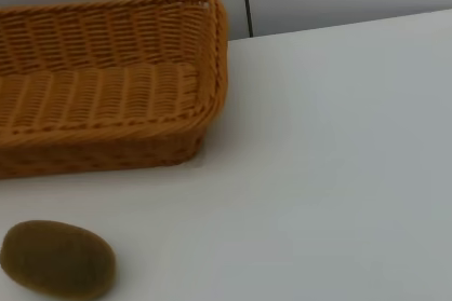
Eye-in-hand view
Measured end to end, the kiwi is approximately 7.5 centimetres.
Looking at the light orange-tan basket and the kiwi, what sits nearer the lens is the kiwi.
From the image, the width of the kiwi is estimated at 4.9 centimetres.
